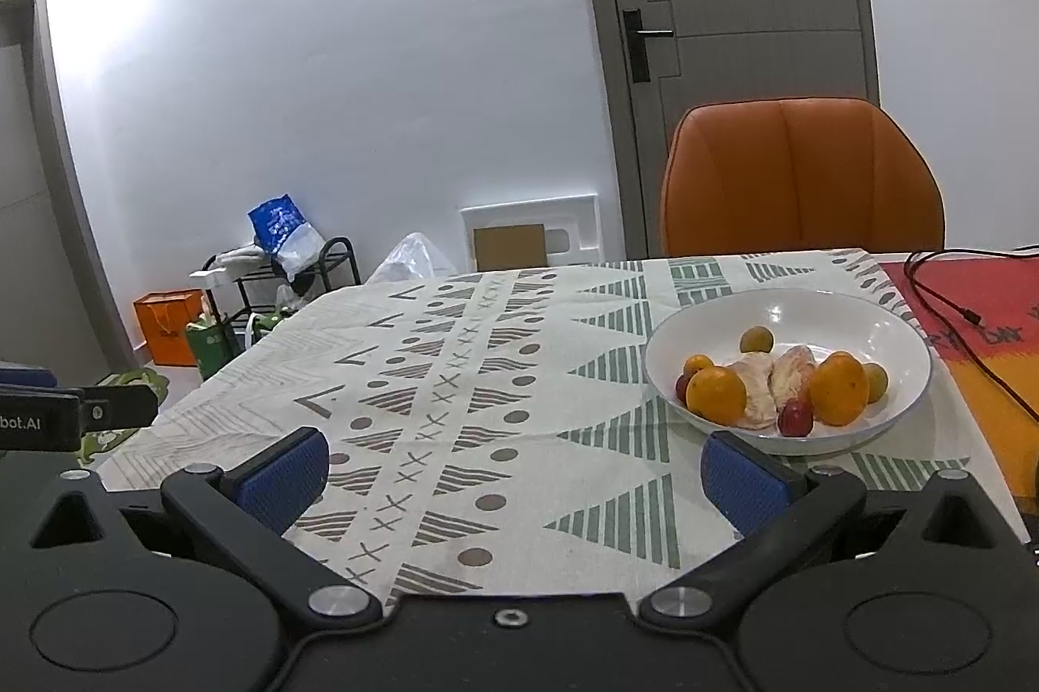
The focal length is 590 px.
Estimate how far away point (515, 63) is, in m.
1.771
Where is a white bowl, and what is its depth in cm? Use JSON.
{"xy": [827, 322], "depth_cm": 41.4}
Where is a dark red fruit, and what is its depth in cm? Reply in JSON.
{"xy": [797, 414], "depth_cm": 32.2}
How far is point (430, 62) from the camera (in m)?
1.829
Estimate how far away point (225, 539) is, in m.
0.066
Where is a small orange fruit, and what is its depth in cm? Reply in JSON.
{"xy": [714, 393], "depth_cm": 32.9}
